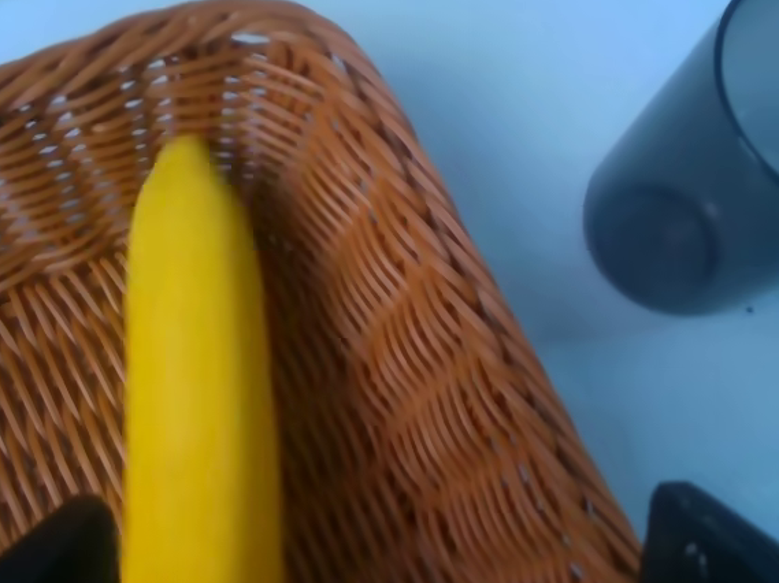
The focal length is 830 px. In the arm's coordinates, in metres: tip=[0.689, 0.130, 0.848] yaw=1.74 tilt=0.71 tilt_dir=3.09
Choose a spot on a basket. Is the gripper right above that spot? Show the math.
Basket: pixel (452, 517)
Where the gripper would land: (286, 542)
Gap right in the image ≈ 0.043 m
Gap up in the image ≈ 0.006 m
Image right, in the arm's axes = (cos(yaw), sin(yaw)) = (cos(1.74), sin(1.74)) = (-0.168, 0.986)
Image up, in the arm's axes = (-sin(yaw), cos(yaw)) = (-0.986, -0.168)
Move = gap right × image right + gap up × image up = 0.043 × (-0.168, 0.986) + 0.006 × (-0.986, -0.168) = (-0.013, 0.041) m
Target = tip + move = (0.689, 0.130) + (-0.013, 0.041) = (0.676, 0.171) m
Distance to move = √((-0.013)² + 0.041²) = 0.043 m
Lined up (within 0.02 m)? 0.043 ≥ 0.02, so no
